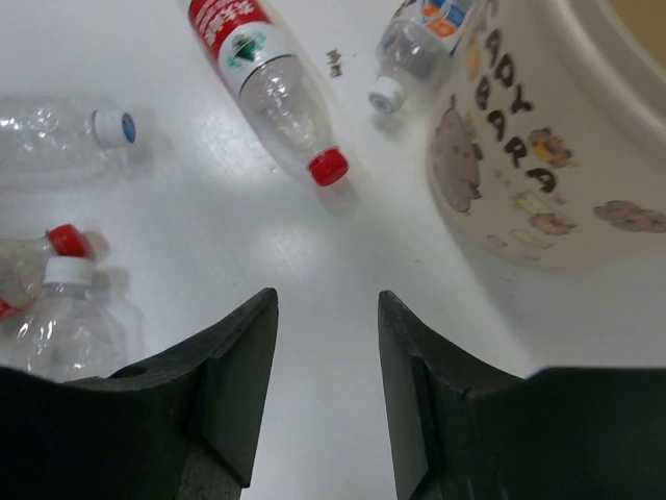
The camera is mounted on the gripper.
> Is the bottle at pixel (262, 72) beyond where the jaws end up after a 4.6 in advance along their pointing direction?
yes
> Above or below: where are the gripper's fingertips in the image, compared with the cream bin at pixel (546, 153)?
below
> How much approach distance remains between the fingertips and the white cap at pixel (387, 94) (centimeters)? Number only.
23.8
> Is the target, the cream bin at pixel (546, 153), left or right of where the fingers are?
right
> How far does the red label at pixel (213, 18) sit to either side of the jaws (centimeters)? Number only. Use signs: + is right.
-10.2
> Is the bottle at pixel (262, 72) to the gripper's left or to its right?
left
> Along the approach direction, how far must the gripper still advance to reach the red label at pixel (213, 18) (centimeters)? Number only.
27.7
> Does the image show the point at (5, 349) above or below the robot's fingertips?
below
